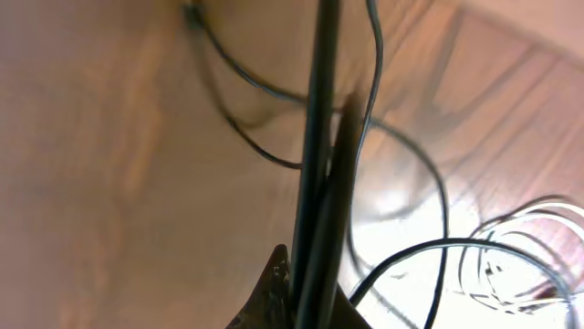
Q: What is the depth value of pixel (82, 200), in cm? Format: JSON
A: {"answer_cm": 28.6}
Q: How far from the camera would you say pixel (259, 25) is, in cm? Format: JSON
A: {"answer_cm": 23.2}
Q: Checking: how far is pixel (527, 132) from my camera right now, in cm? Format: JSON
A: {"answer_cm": 23.0}
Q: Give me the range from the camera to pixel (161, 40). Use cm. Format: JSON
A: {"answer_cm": 24.3}
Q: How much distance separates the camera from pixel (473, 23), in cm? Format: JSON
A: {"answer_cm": 21.6}
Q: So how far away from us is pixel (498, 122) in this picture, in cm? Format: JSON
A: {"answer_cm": 23.1}
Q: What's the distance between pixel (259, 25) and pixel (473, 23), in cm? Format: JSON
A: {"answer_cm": 16.0}
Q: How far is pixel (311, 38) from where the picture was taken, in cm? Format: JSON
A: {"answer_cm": 23.1}
